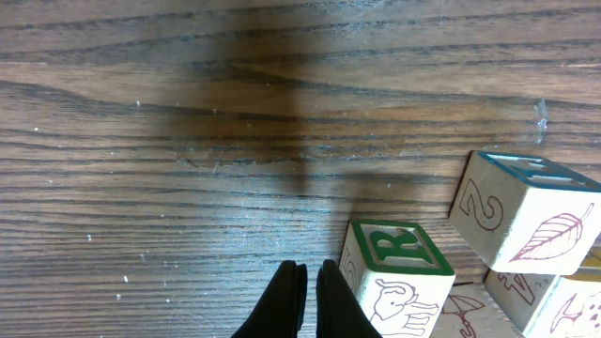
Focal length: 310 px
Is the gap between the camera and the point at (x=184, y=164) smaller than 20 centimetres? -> yes
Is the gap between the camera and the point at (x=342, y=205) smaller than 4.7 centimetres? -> no
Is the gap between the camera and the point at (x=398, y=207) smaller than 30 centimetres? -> yes
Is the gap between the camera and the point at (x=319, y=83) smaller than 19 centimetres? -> yes
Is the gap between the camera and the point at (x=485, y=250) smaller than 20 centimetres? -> yes
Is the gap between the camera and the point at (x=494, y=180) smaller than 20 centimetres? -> yes
